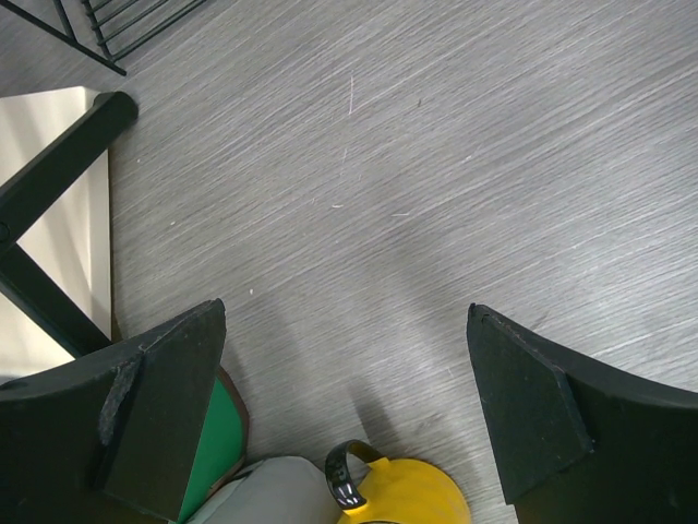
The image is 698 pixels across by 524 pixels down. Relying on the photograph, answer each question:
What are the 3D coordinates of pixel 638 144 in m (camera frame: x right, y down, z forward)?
(0.178, -0.072, 0.261)

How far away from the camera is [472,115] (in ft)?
0.94

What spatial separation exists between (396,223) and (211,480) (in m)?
0.21

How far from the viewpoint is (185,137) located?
13.55 inches

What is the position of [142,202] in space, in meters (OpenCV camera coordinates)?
(-0.175, -0.049, 0.356)

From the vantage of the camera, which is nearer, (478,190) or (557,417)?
(557,417)

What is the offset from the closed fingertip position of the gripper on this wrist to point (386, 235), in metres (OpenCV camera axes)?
(0.028, -0.037, 0.154)

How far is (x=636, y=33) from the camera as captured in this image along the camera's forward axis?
261 mm

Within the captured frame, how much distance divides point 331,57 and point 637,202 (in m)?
0.23

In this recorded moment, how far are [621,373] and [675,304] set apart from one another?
0.22 m

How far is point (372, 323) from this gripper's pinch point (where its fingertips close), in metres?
0.16

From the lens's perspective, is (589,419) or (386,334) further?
(386,334)

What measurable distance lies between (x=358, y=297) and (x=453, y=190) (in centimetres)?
10.0

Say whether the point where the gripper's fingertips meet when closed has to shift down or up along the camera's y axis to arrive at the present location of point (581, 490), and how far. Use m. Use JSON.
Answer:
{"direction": "down", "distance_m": 0.023}

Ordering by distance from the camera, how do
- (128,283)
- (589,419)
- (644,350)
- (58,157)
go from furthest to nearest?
(128,283) → (58,157) → (644,350) → (589,419)

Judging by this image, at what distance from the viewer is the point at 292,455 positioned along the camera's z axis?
32.5 centimetres

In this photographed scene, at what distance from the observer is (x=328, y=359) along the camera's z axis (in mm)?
316

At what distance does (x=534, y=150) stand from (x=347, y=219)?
0.440ft

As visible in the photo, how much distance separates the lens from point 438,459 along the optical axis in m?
0.30

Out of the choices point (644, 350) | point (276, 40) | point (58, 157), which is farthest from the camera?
point (276, 40)

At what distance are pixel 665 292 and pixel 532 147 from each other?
4.73 inches

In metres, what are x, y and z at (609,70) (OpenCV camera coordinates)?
(0.162, -0.120, 0.265)

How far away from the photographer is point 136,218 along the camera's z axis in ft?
1.18

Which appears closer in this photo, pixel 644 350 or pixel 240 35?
pixel 644 350

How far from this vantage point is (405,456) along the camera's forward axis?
30.2 centimetres

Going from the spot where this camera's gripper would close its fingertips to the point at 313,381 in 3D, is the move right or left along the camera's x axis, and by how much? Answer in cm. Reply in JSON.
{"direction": "left", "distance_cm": 2.5}

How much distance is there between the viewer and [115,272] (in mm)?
366
